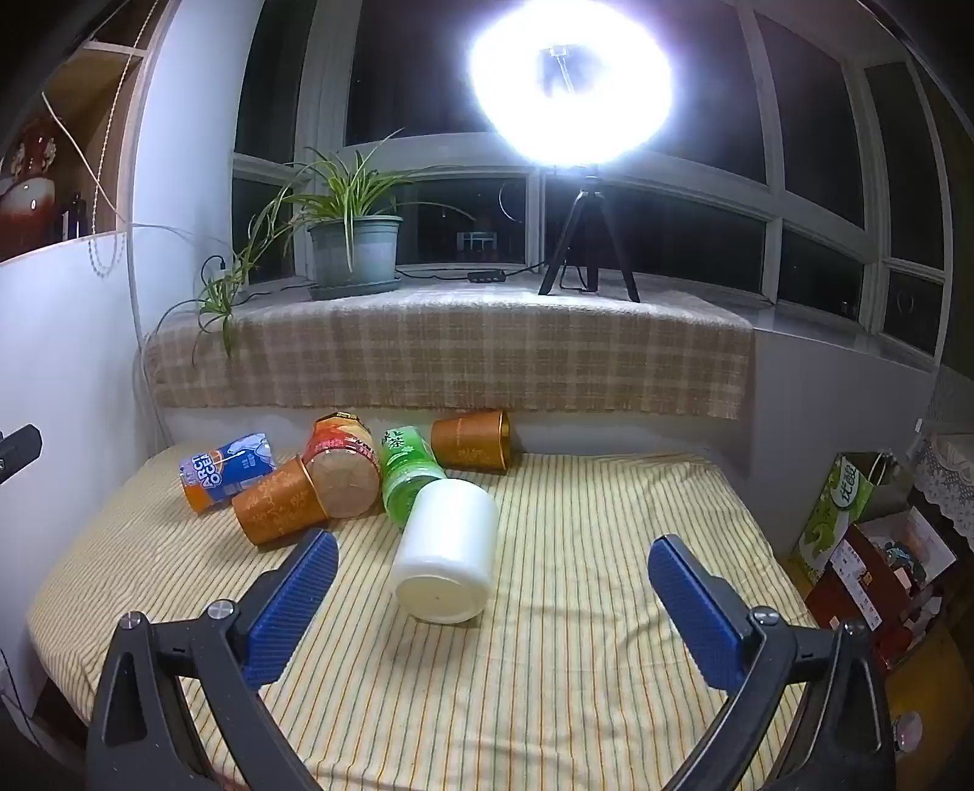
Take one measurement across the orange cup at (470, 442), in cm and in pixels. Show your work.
Real span: about 6.2 cm
Opposite edges: (470, 414), (471, 468)
Span in the image = sqrt((471 - 470)^2 + (468 - 414)^2) = 54 px
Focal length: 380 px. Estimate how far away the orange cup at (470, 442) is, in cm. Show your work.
Distance = focal length * real span / span in the image = 380 * 6.2 / 54 = 43.6 cm
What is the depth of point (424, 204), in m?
1.06
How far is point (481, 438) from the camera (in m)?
0.42
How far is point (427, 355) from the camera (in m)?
0.43
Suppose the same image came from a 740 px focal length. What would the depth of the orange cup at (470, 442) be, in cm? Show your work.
Distance = focal length * real span / span in the image = 740 * 6.2 / 54 = 85.0 cm
